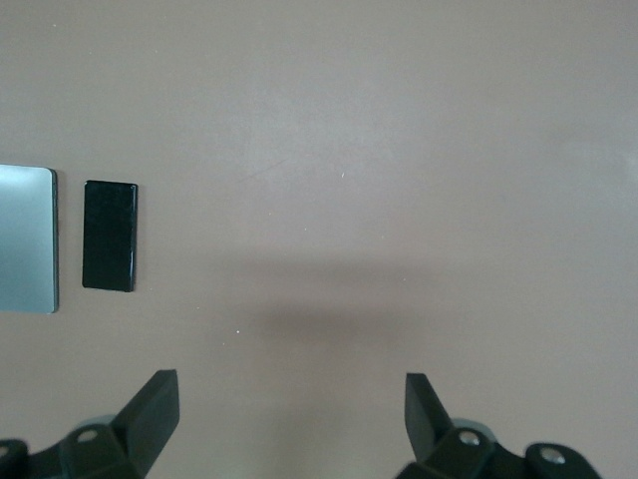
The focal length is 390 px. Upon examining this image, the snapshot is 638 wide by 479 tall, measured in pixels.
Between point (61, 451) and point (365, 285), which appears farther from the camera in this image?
point (365, 285)

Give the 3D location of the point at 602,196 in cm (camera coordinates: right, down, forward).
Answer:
(40.9, -6.5, 55.6)

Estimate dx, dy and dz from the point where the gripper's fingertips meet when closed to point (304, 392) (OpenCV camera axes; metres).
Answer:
(-0.015, 0.172, 0.424)

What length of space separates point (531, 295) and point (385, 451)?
1.081 feet

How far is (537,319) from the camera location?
0.578 m

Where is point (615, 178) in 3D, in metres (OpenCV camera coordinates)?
(0.425, -0.091, 0.553)

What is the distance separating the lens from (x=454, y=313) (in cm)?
57.5

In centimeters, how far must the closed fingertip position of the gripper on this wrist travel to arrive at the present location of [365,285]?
41.2

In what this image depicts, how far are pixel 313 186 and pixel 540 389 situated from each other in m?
0.469

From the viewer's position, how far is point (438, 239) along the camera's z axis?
562mm

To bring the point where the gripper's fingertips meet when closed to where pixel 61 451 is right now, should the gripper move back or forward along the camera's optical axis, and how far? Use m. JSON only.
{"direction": "back", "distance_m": 0.065}

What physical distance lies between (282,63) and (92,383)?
1.810 feet

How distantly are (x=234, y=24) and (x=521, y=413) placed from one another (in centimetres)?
71.3

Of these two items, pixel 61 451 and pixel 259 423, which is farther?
pixel 259 423

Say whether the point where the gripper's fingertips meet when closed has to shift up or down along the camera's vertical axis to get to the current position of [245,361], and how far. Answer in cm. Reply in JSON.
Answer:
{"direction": "down", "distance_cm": 12.2}

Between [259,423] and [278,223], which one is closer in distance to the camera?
[278,223]

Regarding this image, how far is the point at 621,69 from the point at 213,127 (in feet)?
1.884

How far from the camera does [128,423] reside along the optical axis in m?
0.113

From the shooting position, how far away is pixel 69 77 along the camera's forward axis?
1.732ft

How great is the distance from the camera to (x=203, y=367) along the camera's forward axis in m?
0.582

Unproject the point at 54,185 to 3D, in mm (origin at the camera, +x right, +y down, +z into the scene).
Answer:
(-379, -79, 542)

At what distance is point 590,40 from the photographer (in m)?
0.528

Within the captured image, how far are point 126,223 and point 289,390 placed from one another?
345mm

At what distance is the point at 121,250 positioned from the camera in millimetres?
553

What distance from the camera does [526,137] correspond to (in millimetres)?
545
